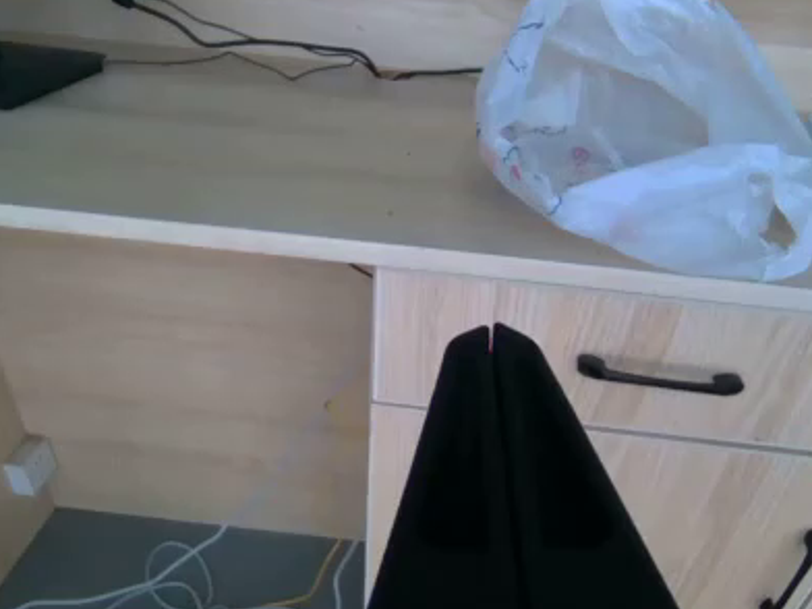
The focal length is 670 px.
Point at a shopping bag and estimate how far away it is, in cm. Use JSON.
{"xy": [661, 125], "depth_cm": 65.9}
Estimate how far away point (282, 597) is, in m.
1.381
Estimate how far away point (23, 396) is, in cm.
131.2
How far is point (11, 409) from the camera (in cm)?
130.4
